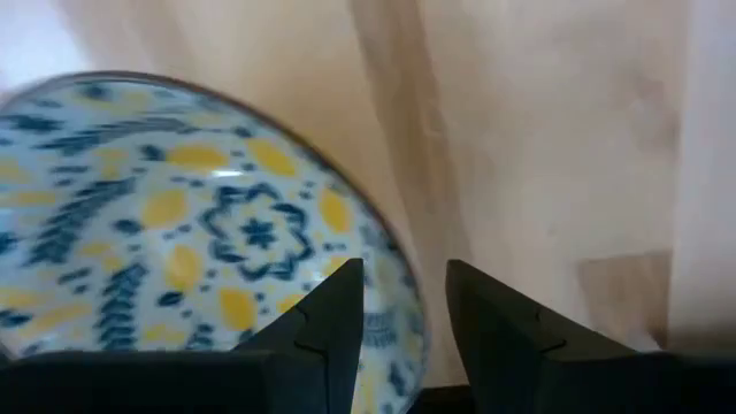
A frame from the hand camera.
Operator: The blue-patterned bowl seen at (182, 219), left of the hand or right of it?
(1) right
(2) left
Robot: 2
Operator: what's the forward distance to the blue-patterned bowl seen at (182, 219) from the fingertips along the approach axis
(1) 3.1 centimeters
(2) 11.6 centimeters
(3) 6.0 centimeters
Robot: 1
